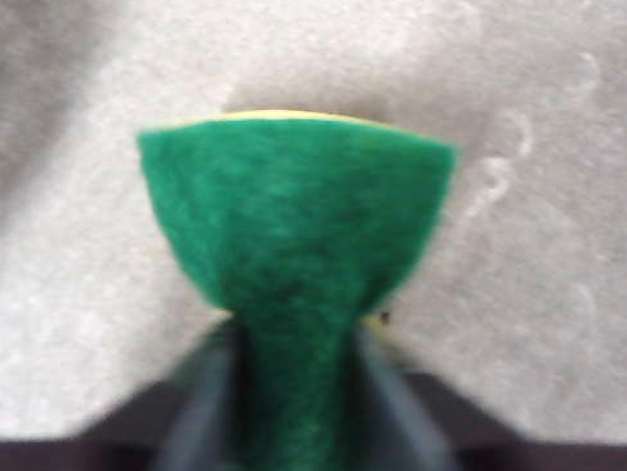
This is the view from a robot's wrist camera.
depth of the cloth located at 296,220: 0.12 meters
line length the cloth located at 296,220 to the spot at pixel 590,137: 0.08 meters
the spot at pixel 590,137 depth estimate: 0.15 meters
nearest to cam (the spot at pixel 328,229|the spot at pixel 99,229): The spot at pixel 328,229
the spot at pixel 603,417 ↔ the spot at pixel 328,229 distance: 0.08 meters
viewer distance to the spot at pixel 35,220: 0.15 meters
